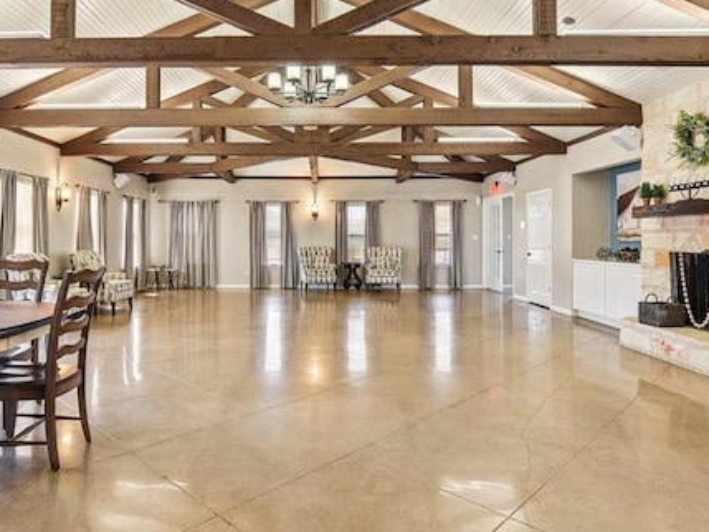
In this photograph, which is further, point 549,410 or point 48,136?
point 48,136

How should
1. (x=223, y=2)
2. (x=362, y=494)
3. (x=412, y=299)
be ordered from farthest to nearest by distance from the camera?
(x=412, y=299), (x=223, y=2), (x=362, y=494)

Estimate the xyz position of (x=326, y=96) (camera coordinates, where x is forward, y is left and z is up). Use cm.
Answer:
(555, 35, 202)

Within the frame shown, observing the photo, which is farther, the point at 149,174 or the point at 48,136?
the point at 149,174

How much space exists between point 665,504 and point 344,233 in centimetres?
906

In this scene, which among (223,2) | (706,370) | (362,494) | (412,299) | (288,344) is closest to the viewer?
(362,494)

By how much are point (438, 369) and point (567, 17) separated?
3.51m

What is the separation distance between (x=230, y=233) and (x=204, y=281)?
126cm

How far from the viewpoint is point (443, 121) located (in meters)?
5.53

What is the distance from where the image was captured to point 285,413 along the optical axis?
11.1 ft

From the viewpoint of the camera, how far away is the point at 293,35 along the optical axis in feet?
10.8

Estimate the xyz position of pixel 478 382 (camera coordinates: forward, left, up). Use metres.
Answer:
(4.21, -1.02, -0.96)

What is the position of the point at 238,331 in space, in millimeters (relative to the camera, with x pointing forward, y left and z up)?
(6208, 1517, -827)

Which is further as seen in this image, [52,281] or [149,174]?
[149,174]

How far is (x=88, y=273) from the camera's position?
2702 millimetres

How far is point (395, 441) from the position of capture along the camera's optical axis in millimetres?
2981

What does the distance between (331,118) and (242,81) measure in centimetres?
132

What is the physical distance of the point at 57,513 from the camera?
2.14m

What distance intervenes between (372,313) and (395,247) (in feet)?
12.2

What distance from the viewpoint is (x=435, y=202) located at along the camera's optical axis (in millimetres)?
11213

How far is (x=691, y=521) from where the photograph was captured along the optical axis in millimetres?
2279

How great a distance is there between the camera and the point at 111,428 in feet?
10.0

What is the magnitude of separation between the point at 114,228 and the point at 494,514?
357 inches
